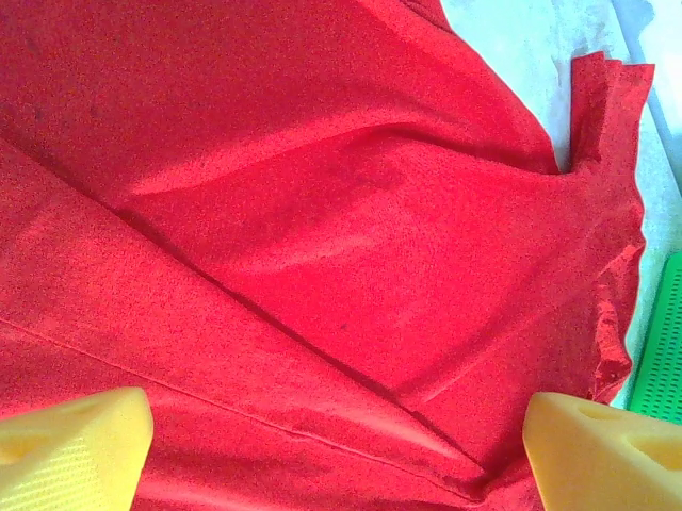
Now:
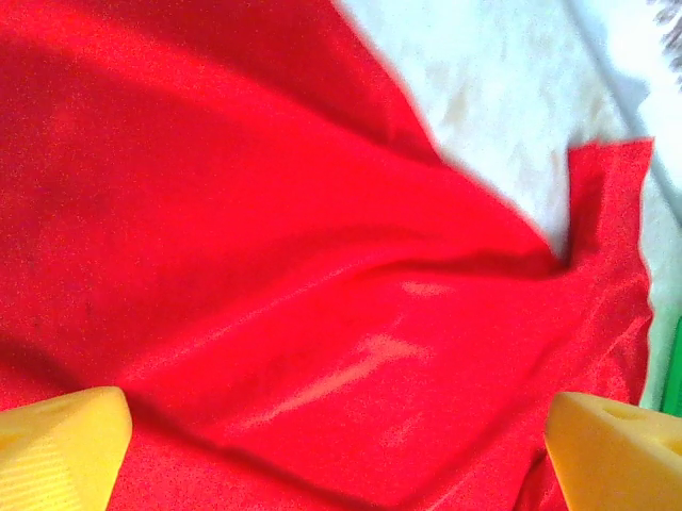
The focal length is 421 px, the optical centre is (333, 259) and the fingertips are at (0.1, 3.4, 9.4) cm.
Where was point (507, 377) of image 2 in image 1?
[506, 278]
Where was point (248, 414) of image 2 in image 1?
[254, 261]
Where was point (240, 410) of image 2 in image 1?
[246, 255]
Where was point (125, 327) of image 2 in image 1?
[129, 138]
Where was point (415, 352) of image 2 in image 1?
[418, 232]
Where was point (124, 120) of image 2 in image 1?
out of view
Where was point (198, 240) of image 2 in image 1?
[201, 63]
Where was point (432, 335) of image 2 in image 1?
[434, 218]
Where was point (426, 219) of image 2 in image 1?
[433, 94]
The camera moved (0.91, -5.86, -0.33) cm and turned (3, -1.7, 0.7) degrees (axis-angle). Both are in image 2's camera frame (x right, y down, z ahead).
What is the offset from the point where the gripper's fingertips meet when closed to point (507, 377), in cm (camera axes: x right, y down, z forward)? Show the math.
In image 1: (506, 278)
Lens distortion: small
Corrected for the turn = (506, 278) rotated by (-3, 1.7, -0.7) degrees = (522, 298)
Disparity in y = 298 − 377 = -79 px
Pixels from centre = 298 − 259 = 39 px
Depth = (focal length × move down − pixels from centre × move ahead) ÷ disparity = (421 × (-5.86) − 39 × (-0.33)) ÷ (-79) = (-2467.06 − (-12.87)) ÷ (-79) = -2454.19 ÷ (-79) = 31.1 cm
Right of the camera ≈ 13.0 cm
Down from the camera ≈ 8.8 cm
Offset = (right, down, depth) − fingertips = (13.0, 8.8, 31.1) − (0.1, 3.4, 9.4) = (12.9, 5.4, 21.7) cm
Between the fingers? no
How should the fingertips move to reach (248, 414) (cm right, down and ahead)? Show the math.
In image 1: (254, 261)
Lens distortion: small
Corrected for the turn = (254, 261) rotated by (-3, 1.7, -0.7) degrees = (267, 284)
Disparity in y = 284 − 414 = -130 px
Pixels from centre = 284 − 259 = 25 px
Depth = (focal length × move down − pixels from centre × move ahead) ÷ disparity = (421 × (-5.86) − 25 × (-0.33)) ÷ (-130) = (-2467.06 − (-8.25)) ÷ (-130) = -2458.81 ÷ (-130) = 18.9 cm
Right of the camera = (x − centre x) × depth ÷ focal length = (248 − 333) × 18.9 ÷ 421 = -3.8 cm
Down from the camera = (y − centre y) × depth ÷ focal length = (414 − 259) × 18.9 ÷ 421 = 7.0 cm
Offset = (right, down, depth) − fingertips = (-3.8, 7.0, 18.9) − (0.1, 3.4, 9.4) = (-3.9, 3.6, 9.5) cm
Between the fingers? no
